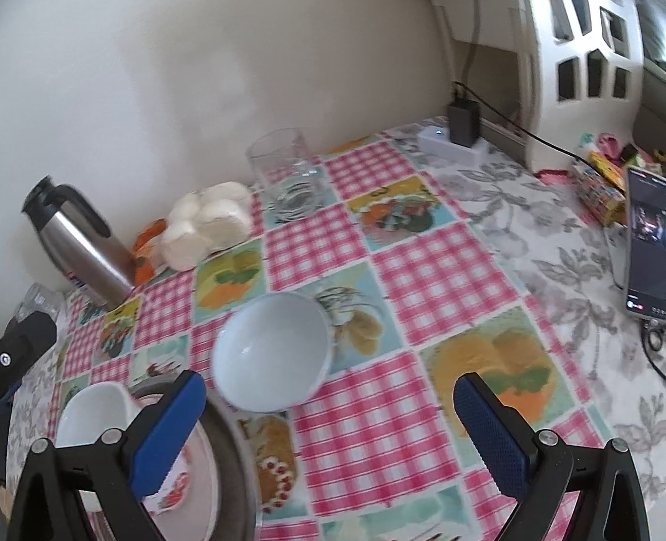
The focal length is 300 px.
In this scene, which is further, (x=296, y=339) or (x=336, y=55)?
(x=336, y=55)

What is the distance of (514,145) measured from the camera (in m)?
0.413

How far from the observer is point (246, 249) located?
421 millimetres

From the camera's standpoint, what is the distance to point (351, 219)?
0.396 m

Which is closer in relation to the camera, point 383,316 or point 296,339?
point 296,339

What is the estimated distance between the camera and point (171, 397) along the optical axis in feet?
0.271

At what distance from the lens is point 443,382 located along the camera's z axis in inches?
9.10

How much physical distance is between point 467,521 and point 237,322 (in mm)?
272

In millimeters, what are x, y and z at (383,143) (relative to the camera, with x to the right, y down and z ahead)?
(92, -230, 503)

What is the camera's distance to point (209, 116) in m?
0.476

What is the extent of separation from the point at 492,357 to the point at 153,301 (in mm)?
470

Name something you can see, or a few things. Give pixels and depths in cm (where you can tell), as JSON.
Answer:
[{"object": "phone", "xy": [650, 249]}, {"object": "white shelf", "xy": [575, 40]}, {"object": "glass jug", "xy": [285, 171]}, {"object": "square bowl", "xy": [93, 414], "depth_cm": 18.0}, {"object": "power strip", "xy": [453, 142], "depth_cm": 40.2}]

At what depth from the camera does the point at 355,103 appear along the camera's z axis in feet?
1.741

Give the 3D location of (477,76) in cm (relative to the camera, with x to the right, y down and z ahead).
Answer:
(30.9, -42.0, 48.9)

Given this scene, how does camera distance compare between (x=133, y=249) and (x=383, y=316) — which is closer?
(x=383, y=316)

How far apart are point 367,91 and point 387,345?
0.493 metres

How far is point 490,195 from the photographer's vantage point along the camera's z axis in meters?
0.355

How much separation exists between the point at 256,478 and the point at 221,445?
61 millimetres
